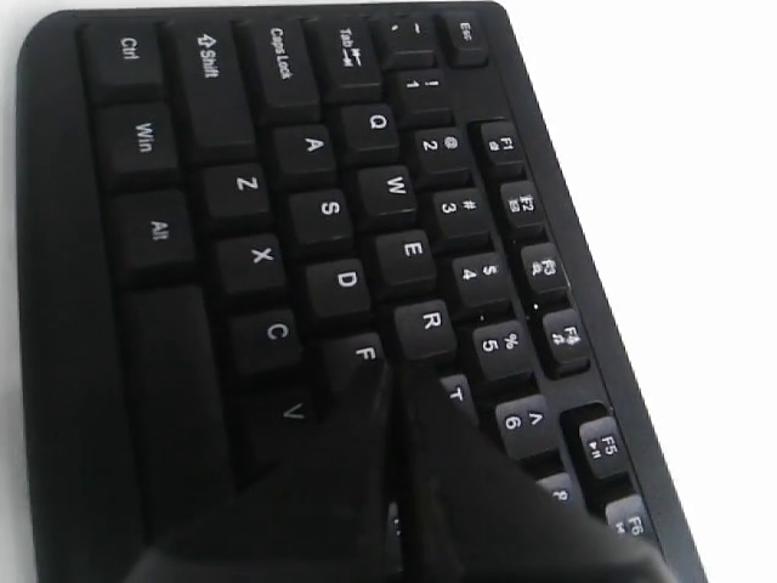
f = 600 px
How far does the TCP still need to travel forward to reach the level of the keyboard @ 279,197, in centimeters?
Along the gripper's pointing direction, the keyboard @ 279,197 lies ahead of the fingertips by 4.8 cm.
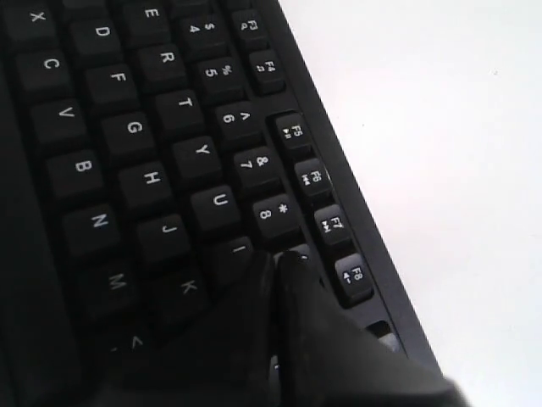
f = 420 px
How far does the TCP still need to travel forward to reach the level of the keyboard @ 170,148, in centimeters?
Along the gripper's pointing direction, the keyboard @ 170,148 lies ahead of the fingertips by 3.9 cm.
